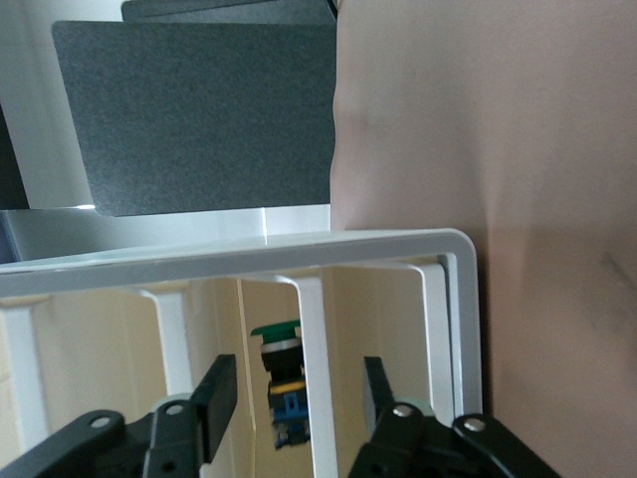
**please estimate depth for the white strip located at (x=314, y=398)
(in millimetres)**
Looks like 192 millimetres.

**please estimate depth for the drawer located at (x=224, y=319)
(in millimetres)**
Looks like 255 millimetres.

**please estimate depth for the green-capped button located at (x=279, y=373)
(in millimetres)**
Looks like 258 millimetres.

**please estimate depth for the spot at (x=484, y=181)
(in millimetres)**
Looks like 198 millimetres.

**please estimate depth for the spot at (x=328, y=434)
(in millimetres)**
Looks like 194 millimetres.

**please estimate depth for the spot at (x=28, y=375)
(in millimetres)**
Looks like 172 millimetres.

